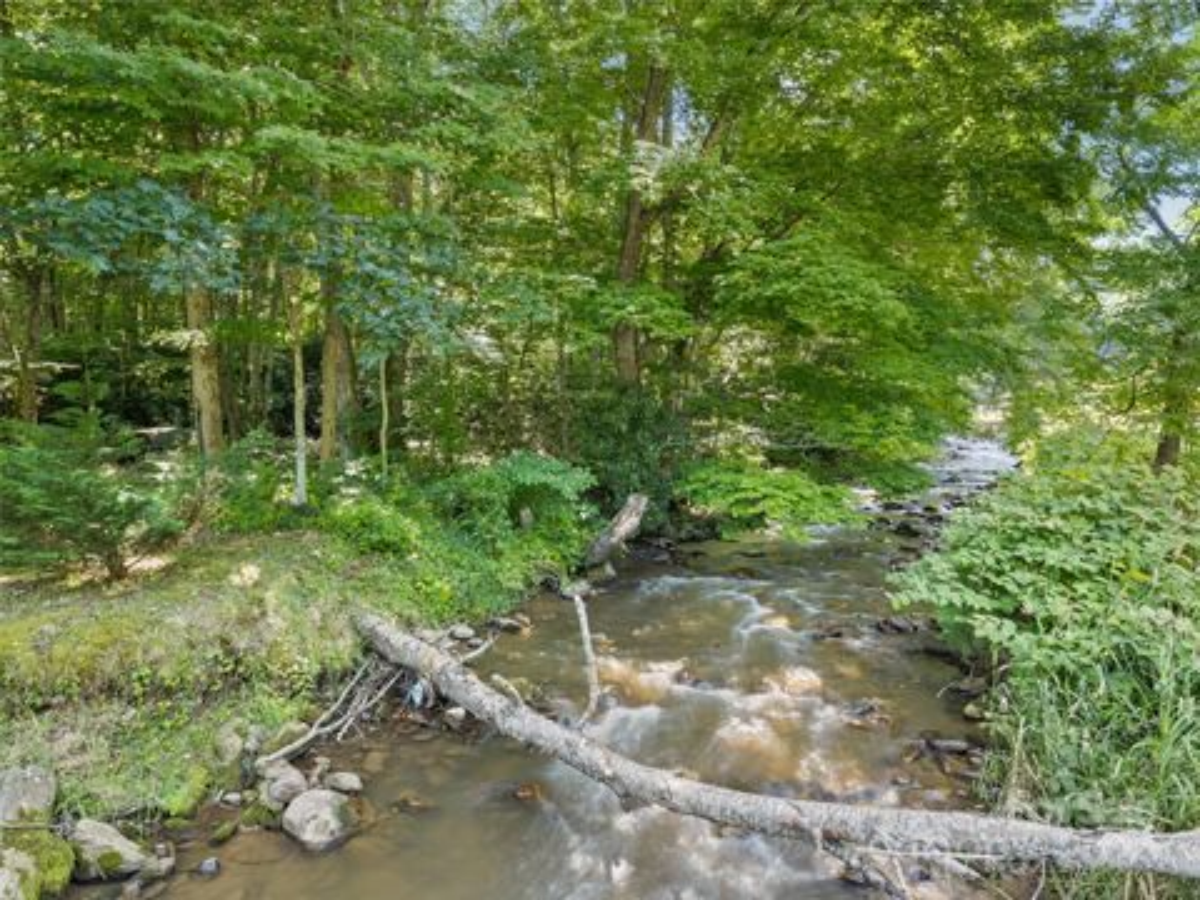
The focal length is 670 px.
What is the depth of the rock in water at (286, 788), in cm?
408.2
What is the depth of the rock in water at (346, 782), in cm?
425.4
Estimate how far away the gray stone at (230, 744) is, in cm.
424.0
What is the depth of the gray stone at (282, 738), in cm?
443.8
